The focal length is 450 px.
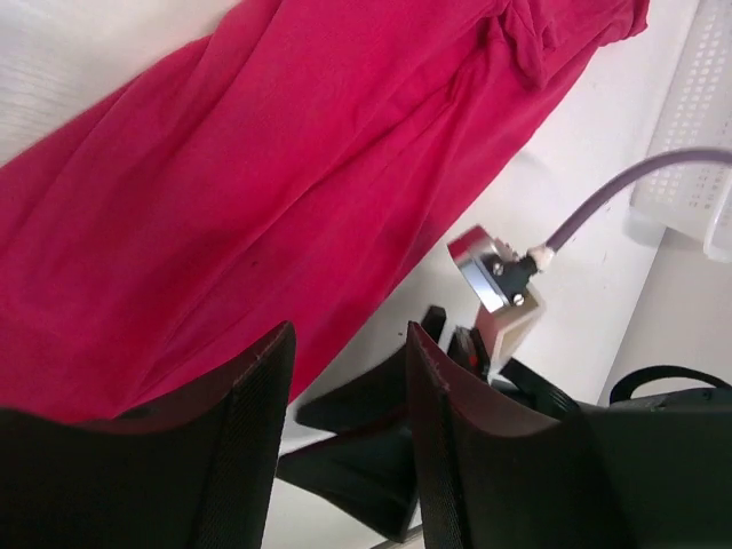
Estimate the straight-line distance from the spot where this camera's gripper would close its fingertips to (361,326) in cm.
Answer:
17.1

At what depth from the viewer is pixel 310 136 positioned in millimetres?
227

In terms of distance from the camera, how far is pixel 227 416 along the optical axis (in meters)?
0.076

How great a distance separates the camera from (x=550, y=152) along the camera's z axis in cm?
41.8

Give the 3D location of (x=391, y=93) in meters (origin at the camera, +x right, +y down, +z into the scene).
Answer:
(0.014, -0.104, 0.252)

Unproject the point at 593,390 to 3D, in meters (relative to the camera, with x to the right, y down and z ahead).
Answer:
(0.387, 0.191, 0.761)

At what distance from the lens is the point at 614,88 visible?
1.530 ft

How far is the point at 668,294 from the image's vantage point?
767 mm

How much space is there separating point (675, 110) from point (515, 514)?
0.674 metres

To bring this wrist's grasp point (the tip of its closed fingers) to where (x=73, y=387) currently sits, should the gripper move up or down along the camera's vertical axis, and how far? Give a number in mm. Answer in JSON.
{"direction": "down", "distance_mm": 31}

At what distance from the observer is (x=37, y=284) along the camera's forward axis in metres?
0.176

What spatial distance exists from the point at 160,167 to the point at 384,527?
208 mm

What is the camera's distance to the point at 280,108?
212mm

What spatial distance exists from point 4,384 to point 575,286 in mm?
560

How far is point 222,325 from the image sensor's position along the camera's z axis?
23.4 cm

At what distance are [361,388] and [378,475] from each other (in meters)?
0.065

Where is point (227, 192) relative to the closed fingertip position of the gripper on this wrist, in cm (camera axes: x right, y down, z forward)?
(-5.9, -5.7, 5.9)

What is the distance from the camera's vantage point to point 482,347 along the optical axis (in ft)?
0.785

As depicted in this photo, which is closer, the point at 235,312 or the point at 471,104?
the point at 235,312

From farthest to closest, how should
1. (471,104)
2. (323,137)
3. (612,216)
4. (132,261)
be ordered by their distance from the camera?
(612,216) → (471,104) → (323,137) → (132,261)

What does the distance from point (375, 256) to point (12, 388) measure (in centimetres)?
19.5

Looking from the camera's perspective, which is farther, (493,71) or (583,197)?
(583,197)

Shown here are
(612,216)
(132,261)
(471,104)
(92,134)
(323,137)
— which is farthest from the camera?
(612,216)

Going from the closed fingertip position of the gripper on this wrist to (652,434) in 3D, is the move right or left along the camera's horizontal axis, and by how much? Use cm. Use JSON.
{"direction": "right", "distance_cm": 2.7}

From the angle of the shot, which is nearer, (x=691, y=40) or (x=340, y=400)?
(x=340, y=400)

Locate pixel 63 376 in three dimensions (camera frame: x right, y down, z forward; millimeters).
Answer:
(-132, 43, 194)

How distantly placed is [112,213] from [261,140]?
0.073 meters
